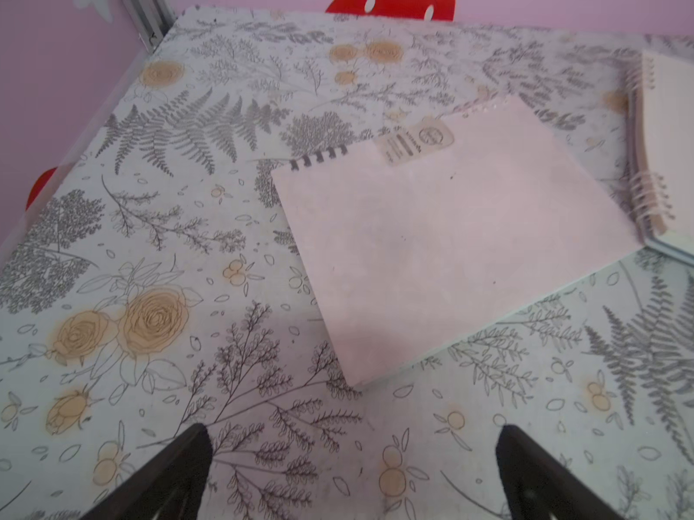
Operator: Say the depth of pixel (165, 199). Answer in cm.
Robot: 21.6
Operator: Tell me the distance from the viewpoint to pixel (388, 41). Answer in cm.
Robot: 29.2
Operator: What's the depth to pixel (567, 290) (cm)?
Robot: 16.6
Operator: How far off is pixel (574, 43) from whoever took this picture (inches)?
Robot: 10.9
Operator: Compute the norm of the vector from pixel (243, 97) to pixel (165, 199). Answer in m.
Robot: 0.111
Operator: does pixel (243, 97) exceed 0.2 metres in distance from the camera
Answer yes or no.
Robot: yes
